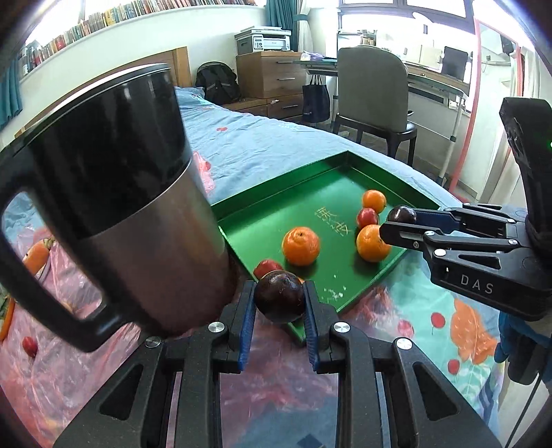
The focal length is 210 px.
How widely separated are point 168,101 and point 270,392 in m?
0.229

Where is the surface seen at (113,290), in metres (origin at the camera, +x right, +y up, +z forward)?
(-0.126, -0.044, 0.123)

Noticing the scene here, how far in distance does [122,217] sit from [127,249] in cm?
2.4

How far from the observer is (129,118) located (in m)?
0.076

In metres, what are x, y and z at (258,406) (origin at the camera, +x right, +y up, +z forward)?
(-0.016, -0.146, 0.134)

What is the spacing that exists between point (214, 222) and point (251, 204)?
0.141 meters

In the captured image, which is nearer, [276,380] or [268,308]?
[268,308]

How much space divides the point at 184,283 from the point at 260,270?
3.25 inches

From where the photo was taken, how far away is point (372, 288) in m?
0.209

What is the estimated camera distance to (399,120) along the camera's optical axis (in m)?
0.825

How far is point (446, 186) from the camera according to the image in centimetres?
117.5

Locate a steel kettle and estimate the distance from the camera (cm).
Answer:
(114,193), 8.8 cm

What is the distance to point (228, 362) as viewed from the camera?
0.065m

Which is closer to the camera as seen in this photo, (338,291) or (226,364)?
(226,364)

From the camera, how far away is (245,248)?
0.273 m

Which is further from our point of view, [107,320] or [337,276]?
[337,276]

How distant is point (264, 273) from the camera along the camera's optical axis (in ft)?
0.704

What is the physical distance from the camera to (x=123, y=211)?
96 millimetres
